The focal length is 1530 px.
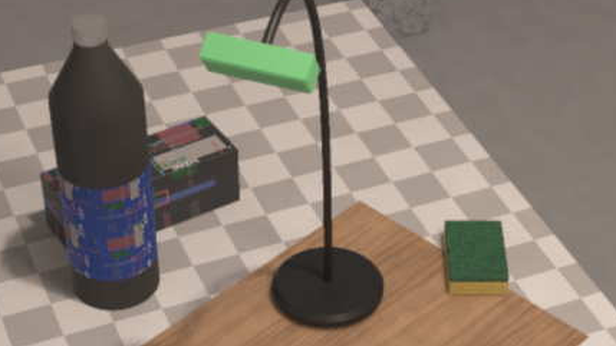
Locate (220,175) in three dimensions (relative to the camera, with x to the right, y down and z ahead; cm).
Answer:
(-9.3, 0.3, 164.5)

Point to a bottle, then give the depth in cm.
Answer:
(104, 173), 143.7 cm

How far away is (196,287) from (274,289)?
0.279ft

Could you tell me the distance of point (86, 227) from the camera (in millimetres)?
1480

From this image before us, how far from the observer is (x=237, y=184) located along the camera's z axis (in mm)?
1666

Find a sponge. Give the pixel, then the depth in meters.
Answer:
(476, 257), 1.566 meters

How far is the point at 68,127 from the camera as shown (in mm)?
1411

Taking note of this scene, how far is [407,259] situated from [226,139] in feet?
0.769

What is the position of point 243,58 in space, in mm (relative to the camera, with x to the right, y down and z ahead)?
(-50, -90, 1202)

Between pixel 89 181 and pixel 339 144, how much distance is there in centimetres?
40.1

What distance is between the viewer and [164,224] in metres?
1.639

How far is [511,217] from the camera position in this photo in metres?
1.657

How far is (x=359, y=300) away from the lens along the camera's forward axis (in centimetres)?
152.5

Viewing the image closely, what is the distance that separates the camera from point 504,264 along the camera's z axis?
1.557m

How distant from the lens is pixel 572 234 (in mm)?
2929

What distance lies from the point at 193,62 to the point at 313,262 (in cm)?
42.2
